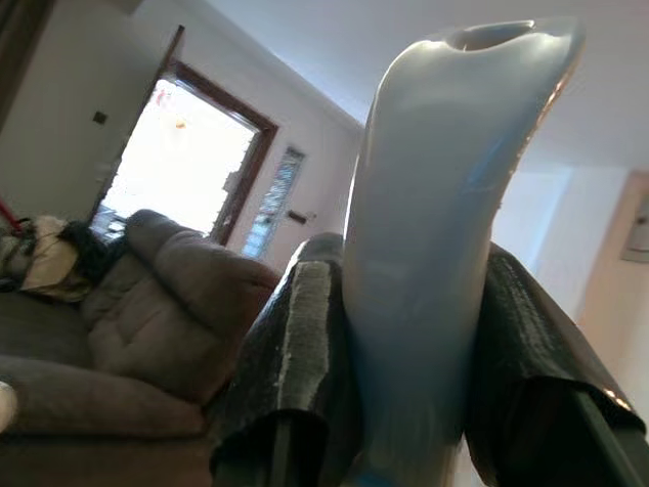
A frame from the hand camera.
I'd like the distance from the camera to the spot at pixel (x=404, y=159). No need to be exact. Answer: 6 cm
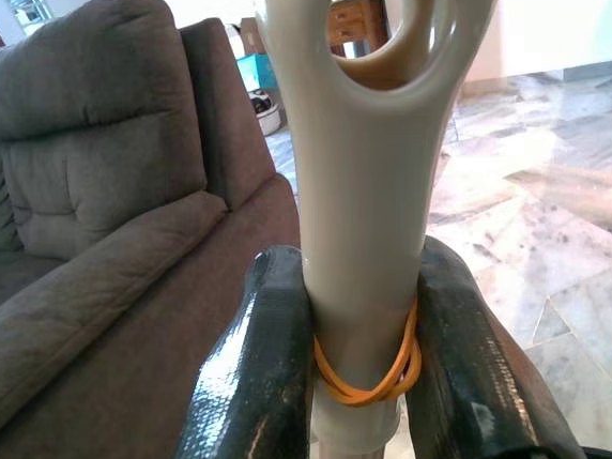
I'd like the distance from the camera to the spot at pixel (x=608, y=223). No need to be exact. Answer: 122 cm
